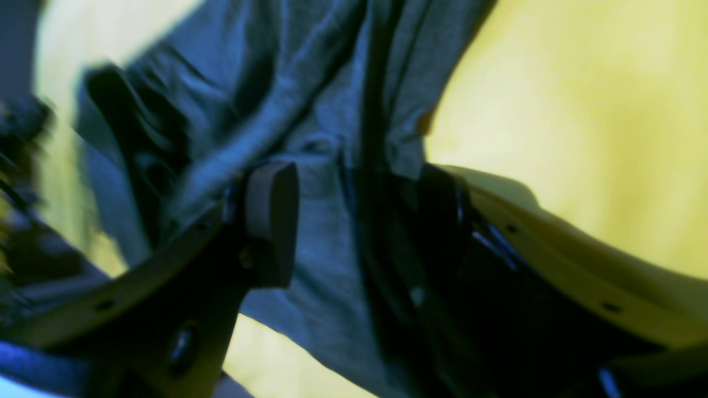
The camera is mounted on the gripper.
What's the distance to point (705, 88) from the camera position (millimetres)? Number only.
70

